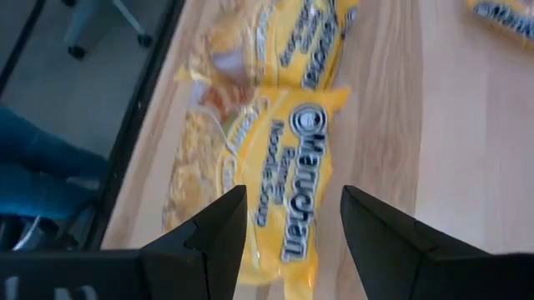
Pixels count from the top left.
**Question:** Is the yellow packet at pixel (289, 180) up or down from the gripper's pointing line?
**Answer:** down

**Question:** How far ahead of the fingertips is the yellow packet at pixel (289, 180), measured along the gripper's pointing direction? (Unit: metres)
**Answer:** 0.059

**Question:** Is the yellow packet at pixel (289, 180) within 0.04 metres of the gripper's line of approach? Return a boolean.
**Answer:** True

